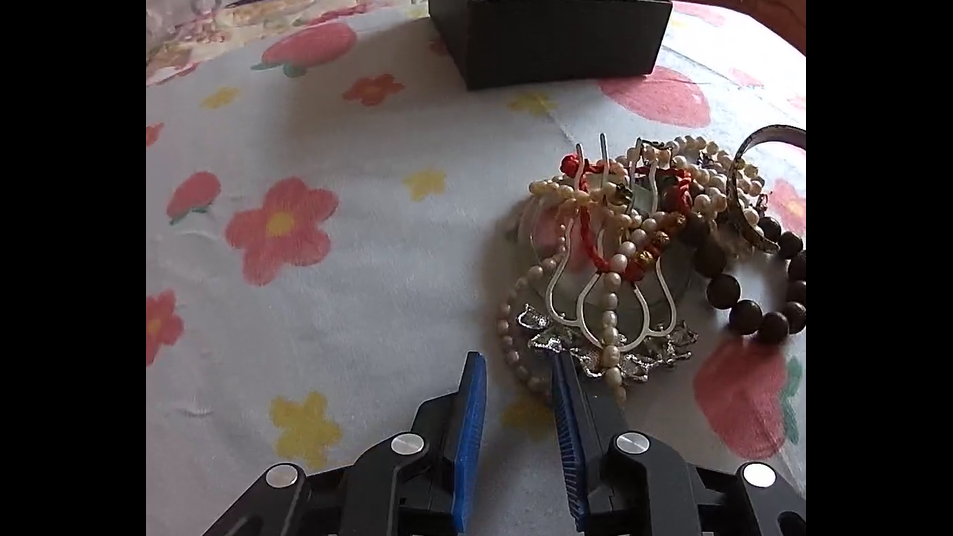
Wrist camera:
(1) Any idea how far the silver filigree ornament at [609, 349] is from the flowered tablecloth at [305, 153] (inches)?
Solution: 6.6 in
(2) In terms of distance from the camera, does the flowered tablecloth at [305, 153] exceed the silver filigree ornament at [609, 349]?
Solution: yes
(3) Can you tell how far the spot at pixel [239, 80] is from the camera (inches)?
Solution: 9.5 in
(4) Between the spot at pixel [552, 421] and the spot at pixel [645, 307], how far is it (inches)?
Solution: 1.9 in
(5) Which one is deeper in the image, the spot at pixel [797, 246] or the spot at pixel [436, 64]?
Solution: the spot at pixel [436, 64]
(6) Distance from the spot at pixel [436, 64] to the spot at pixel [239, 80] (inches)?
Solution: 5.8 in
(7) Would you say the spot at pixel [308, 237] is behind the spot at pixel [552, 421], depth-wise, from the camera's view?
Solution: yes
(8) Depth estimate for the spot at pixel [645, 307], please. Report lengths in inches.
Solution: 5.0 in
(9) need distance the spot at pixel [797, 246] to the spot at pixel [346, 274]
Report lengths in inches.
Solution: 7.7 in
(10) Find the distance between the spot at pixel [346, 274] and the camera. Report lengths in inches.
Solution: 6.1 in
